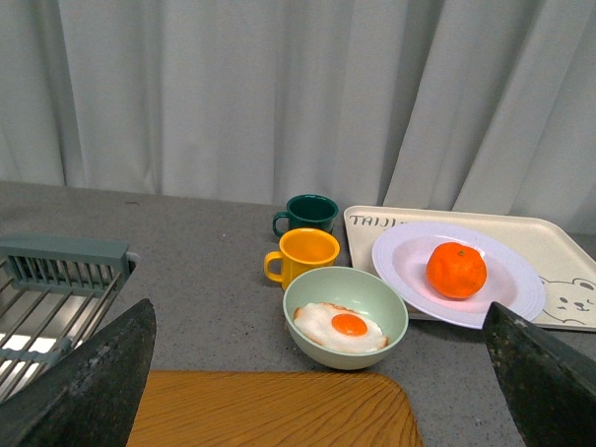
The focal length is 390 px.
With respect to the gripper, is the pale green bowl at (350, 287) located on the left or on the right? Right.
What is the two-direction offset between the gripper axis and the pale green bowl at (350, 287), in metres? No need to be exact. Right by 0.07 m / down by 0.22 m.
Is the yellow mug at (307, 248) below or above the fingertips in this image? Above.
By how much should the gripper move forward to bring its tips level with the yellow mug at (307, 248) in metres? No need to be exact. 0.37 m.
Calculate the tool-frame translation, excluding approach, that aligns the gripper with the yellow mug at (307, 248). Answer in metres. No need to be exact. Right by 0.03 m / down by 0.20 m.
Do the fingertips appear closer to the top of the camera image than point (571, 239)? No.
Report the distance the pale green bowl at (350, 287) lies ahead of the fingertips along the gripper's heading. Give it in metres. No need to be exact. 0.30 m.
